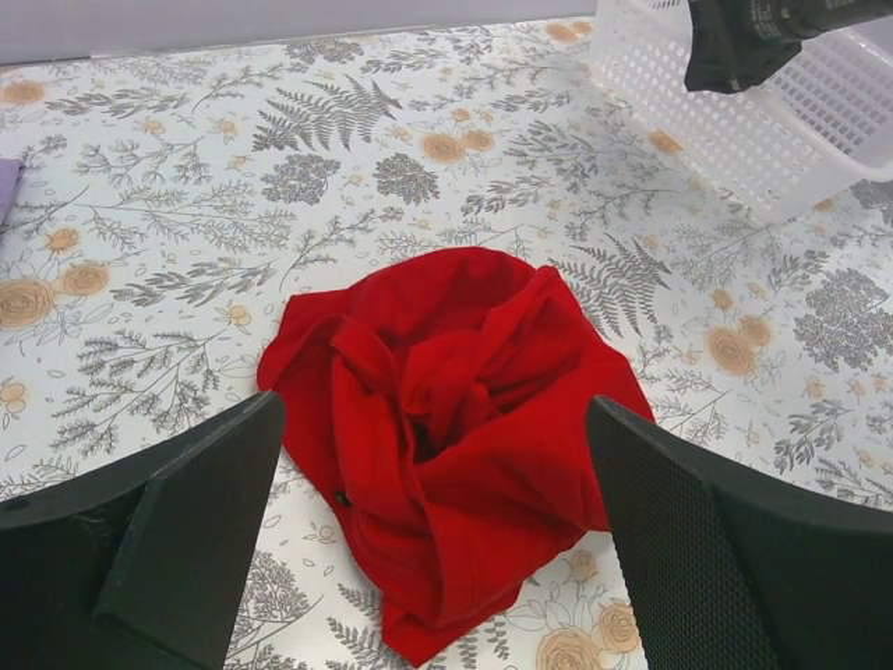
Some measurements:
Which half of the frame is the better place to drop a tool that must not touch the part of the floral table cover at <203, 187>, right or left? right
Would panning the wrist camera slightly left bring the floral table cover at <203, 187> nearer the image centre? yes
